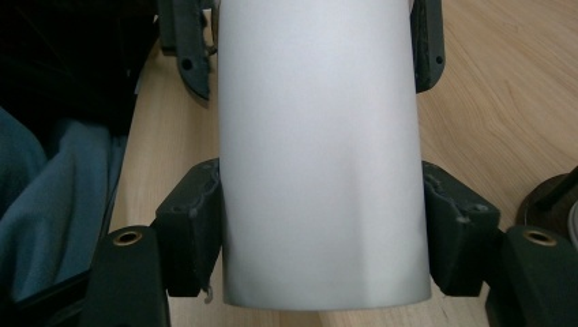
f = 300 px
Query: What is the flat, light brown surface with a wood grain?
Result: A wooden tabletop
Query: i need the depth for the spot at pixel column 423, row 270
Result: I'd say 7.3 centimetres.
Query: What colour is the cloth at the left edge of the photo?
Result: The cloth is blue.
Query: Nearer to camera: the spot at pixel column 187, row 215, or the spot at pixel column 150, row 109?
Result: That's the spot at pixel column 187, row 215.
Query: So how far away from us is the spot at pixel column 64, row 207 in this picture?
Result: Roughly 19.1 centimetres.
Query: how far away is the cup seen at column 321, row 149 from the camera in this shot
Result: That's 6.9 centimetres.
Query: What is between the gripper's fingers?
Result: A smooth white cylindrical object
